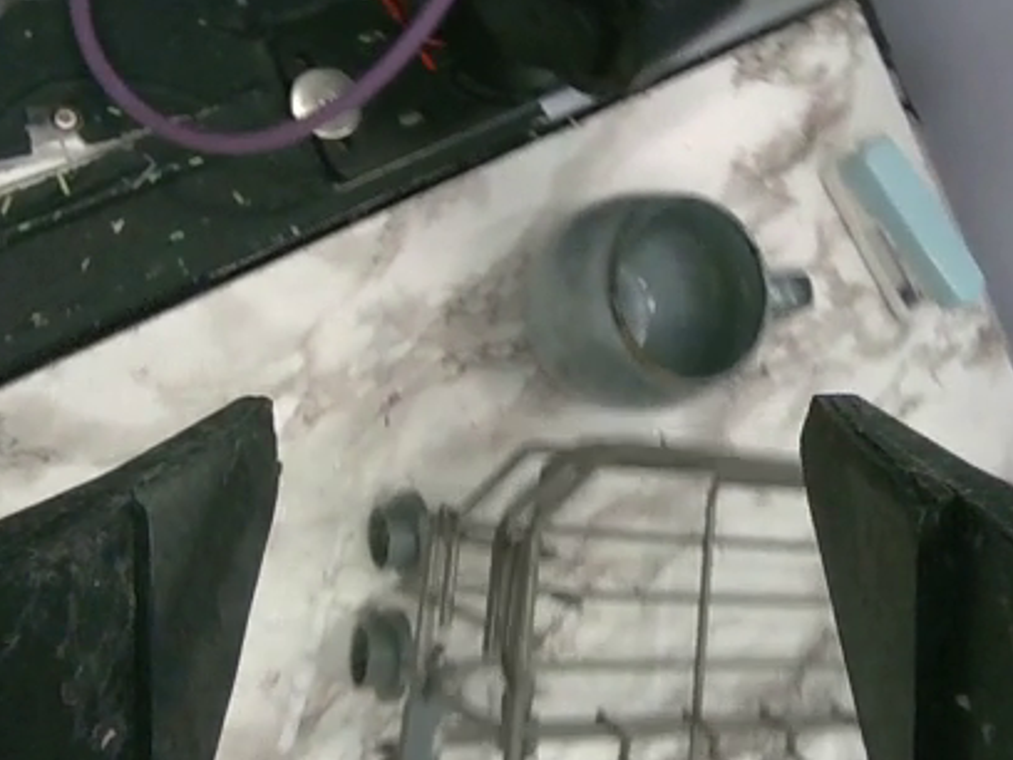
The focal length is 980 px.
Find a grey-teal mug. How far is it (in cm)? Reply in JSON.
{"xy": [656, 294], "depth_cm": 45.9}
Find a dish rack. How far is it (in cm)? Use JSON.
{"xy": [612, 671], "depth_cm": 44.9}
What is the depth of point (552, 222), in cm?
46.7
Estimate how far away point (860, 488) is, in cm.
12.2
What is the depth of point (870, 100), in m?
0.58
